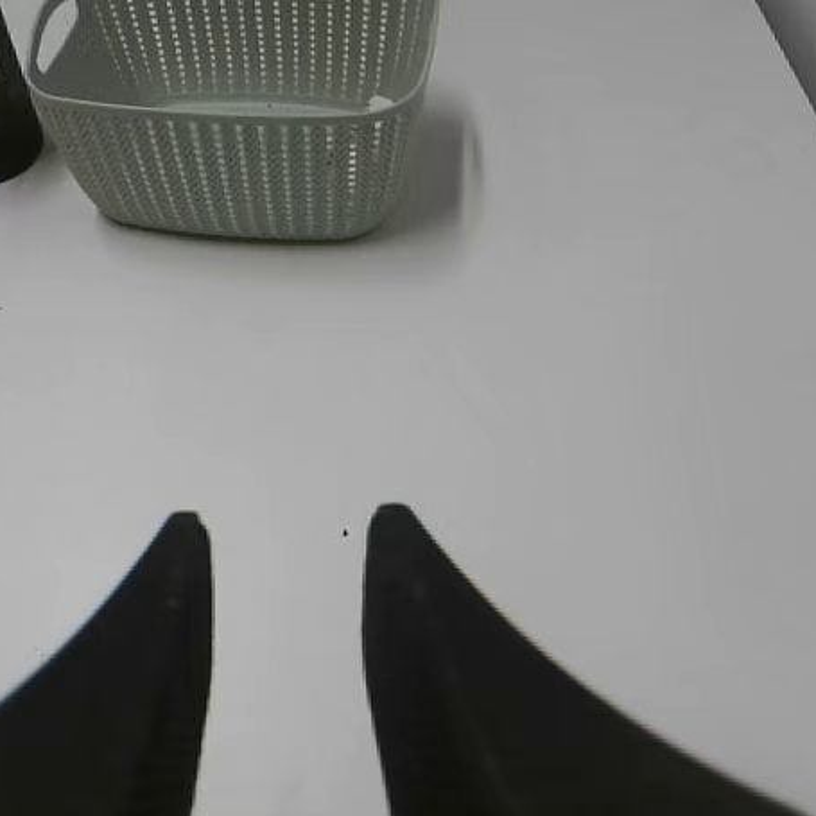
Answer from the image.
From where this photo was taken, how far away is the basket seen at (216, 117) (cm)?
40.5
By how much, and which way, is the basket seen at (216, 117) off to the side of the gripper (cm)?
left by 2.7
I want to point straight at the basket seen at (216, 117). In my camera view, up or down?
up
